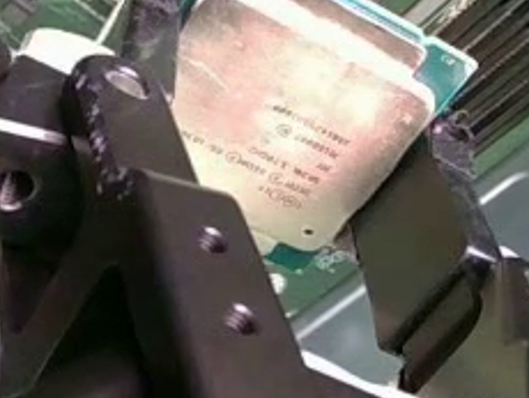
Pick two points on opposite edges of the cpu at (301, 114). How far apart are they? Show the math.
Physical span ≈ 4.0 cm
Edge pixels: (179, 41), (392, 169)
Span in pixels = √((392 − 179)² + (169 − 41)²) = 249 px
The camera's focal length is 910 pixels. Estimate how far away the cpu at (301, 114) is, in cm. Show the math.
Distance from the camera = focal length × physical span / span in pixels = 910 × 4.0 / 249 = 14.6 cm
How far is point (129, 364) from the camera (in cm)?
8.0
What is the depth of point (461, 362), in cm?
11.4
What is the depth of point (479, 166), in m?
0.270
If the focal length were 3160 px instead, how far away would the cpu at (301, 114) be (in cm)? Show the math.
Distance from the camera = focal length × physical span / span in pixels = 3160 × 4.0 / 249 = 50.8 cm
